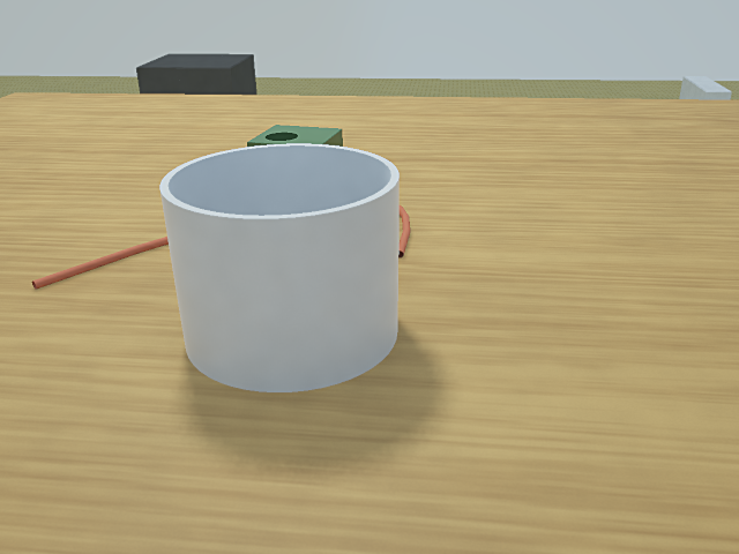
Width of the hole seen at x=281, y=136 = 3 cm
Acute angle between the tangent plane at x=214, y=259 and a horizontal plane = 90 deg
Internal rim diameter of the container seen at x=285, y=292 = 11 cm
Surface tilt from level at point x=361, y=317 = 90 deg
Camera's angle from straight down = 64 deg
